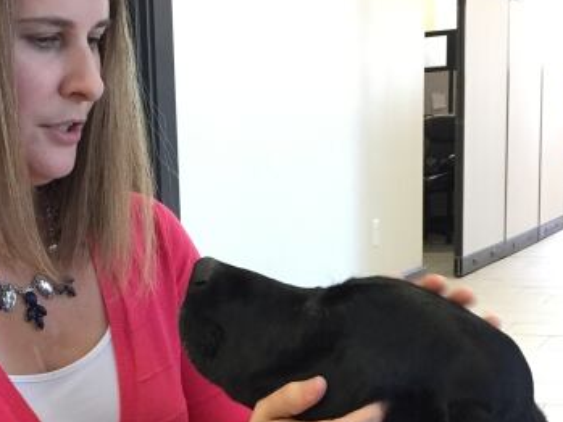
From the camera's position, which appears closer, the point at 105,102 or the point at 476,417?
the point at 476,417

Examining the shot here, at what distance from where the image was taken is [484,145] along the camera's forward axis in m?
6.47

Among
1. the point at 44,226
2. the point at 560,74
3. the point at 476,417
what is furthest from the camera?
the point at 560,74

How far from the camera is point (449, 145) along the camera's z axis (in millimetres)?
7701

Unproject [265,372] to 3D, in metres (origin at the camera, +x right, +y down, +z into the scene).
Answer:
(-0.02, 0.17, 0.99)

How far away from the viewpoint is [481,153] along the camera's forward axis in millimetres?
6403

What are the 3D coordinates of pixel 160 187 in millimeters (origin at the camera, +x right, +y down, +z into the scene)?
(-376, -73, 2906)

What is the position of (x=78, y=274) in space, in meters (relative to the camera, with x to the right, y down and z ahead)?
(-0.25, 0.08, 1.13)

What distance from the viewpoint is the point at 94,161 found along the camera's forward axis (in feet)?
3.76

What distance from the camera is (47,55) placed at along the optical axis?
97 cm

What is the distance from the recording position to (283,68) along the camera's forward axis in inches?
154

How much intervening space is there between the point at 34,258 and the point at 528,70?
6.81m

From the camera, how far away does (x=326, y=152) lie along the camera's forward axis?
4.43 metres

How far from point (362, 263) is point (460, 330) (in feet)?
13.0

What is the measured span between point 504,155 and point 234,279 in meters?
6.13

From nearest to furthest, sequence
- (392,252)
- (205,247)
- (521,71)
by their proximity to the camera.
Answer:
(205,247)
(392,252)
(521,71)

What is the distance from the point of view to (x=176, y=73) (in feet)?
10.1

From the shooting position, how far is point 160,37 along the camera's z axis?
115 inches

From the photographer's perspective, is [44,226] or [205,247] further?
[205,247]

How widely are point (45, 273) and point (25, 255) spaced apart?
5 cm

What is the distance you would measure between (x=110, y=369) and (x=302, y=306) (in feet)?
0.77

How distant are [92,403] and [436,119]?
6780 mm

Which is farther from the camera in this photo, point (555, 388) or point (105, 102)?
point (555, 388)
